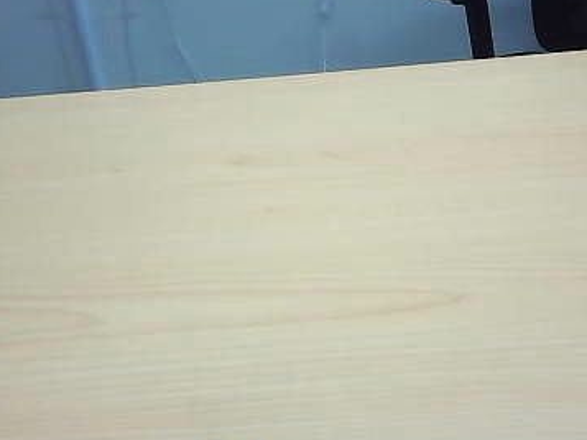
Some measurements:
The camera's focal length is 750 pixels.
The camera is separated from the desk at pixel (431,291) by 39.5cm.
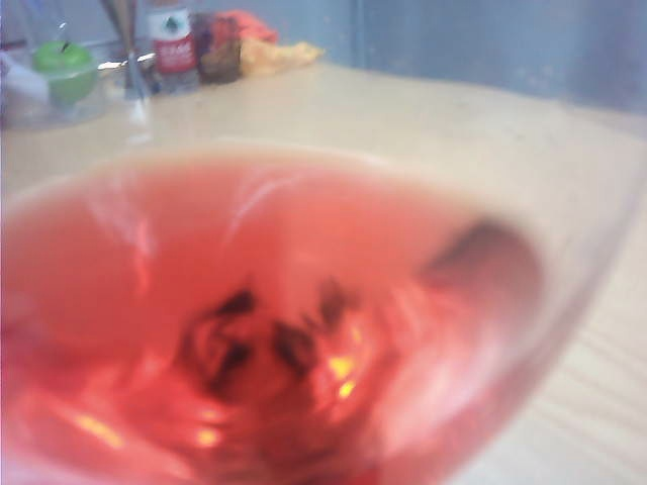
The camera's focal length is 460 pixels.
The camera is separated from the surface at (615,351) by 22.3cm.
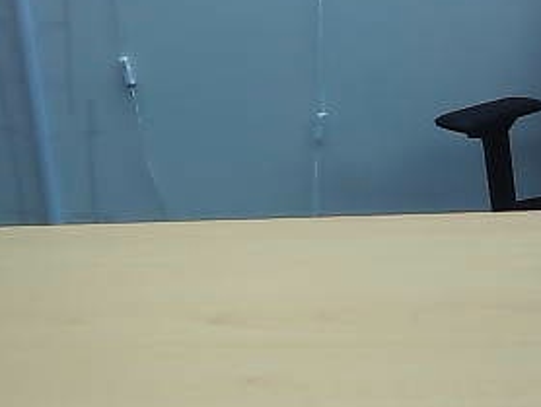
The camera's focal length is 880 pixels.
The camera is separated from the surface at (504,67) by 175.1cm.
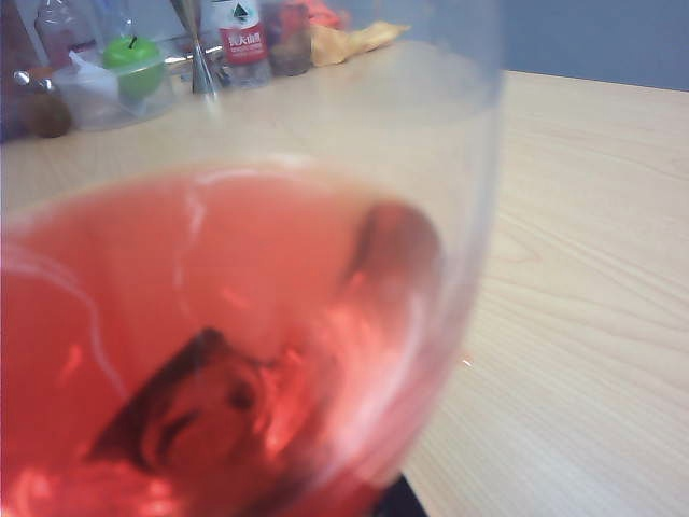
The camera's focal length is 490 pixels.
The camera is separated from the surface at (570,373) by 20.8cm.
